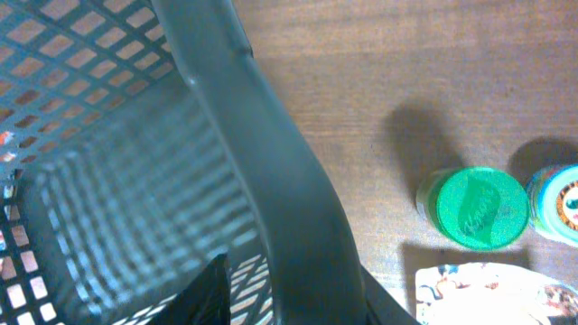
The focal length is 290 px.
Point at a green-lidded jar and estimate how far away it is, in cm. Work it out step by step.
Location: (472, 199)
Opposite edges: (473, 167), (473, 248)
Apparent size = 248 - 167 = 81 px
Real size ≈ 6.4 cm
Distance from the camera = focal length · real size / apparent size = 290 · 6.4 / 81 = 22.9 cm
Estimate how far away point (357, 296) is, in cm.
6.4
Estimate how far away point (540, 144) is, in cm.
29.1
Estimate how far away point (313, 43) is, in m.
0.345
